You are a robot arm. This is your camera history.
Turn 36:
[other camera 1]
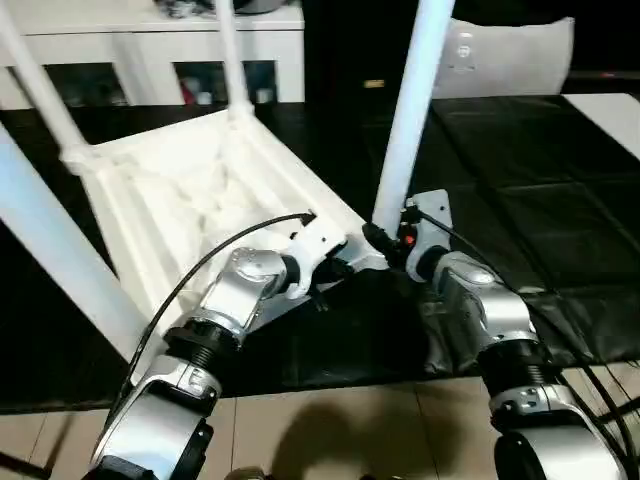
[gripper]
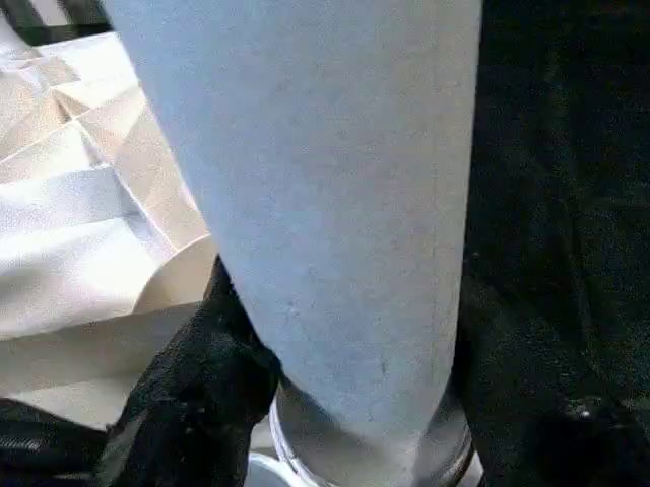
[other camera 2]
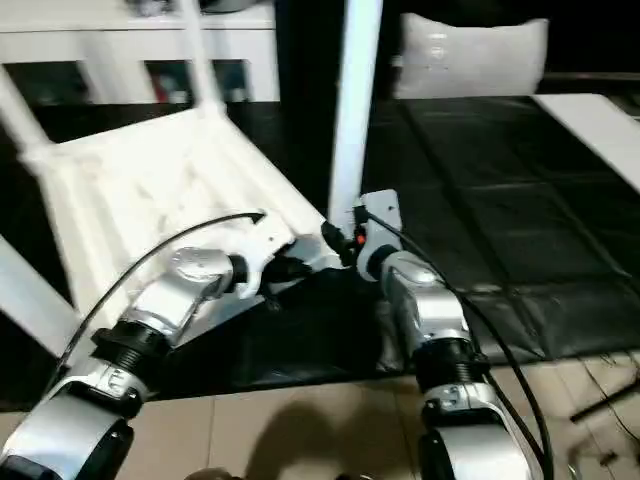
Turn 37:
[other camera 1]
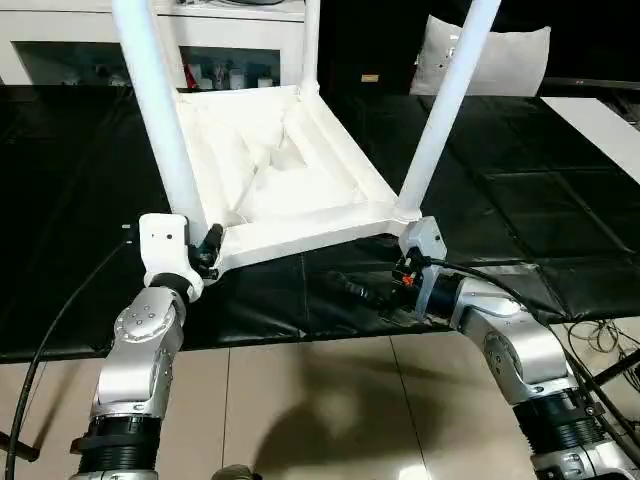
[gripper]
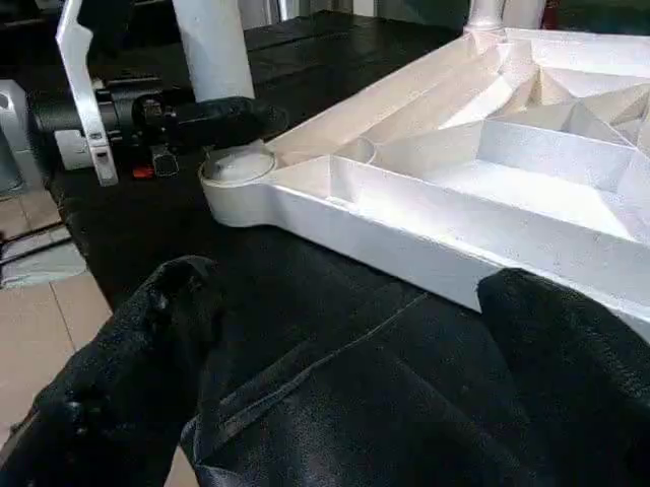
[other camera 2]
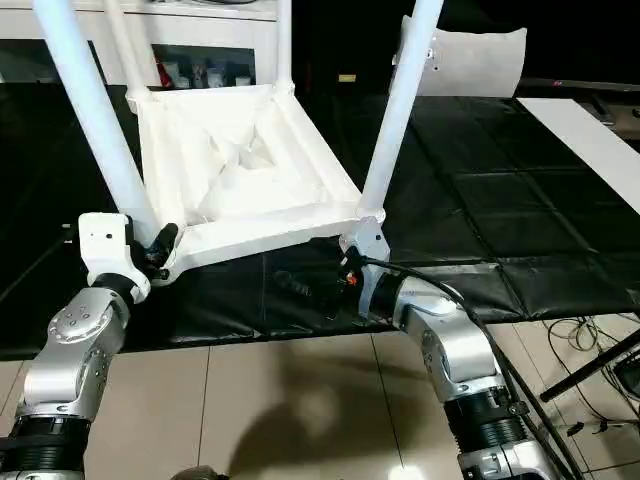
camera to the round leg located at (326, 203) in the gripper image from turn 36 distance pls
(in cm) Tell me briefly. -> 5.2 centimeters or so.
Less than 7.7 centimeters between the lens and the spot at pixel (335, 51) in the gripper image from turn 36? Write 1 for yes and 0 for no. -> 1
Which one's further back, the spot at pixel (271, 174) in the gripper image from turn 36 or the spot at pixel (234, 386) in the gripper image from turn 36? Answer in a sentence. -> The spot at pixel (234, 386) in the gripper image from turn 36 is further.
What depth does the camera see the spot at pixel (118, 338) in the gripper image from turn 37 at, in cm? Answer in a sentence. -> The depth is 6.4 centimeters.
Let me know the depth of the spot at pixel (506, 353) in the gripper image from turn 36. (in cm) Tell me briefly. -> Maybe 7.3 centimeters.
